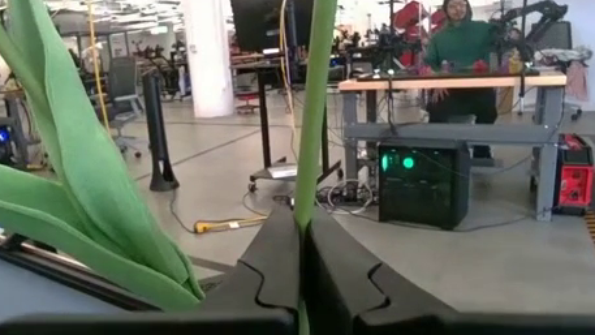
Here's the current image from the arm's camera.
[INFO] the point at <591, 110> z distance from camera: 5.39 meters
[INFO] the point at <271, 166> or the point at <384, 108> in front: the point at <384, 108>
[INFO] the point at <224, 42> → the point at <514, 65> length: 3.34 meters
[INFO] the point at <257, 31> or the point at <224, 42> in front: the point at <257, 31>
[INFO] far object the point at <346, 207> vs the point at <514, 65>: the point at <346, 207>
